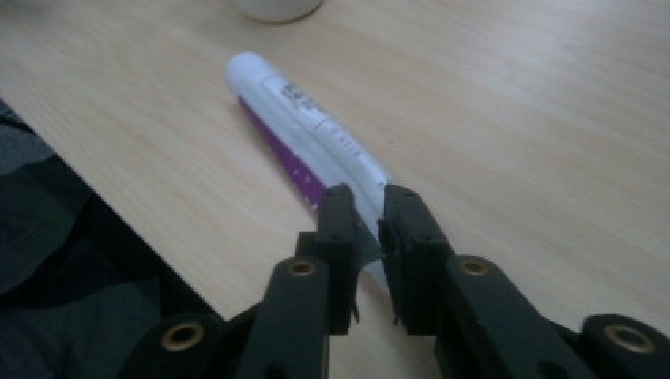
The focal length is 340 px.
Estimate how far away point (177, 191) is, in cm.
18.1
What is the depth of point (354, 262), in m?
0.080
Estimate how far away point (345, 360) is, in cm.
13.2
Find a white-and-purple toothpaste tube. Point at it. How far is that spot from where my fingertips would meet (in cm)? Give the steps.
Where the fingertips would meet: at (361, 209), depth ≈ 11.2 cm
White-and-purple toothpaste tube: at (326, 161), depth ≈ 15.6 cm
Forward = object depth − fingertip depth = 15.6 − 11.2 = 4.4 cm
Right of the fingertips ≈ -1.2 cm
Down from the fingertips ≈ -1.9 cm
Total distance = √(forward² + right² + down²) = √(4.4² + (-1.2)² + (-1.9)²) = 4.9 cm
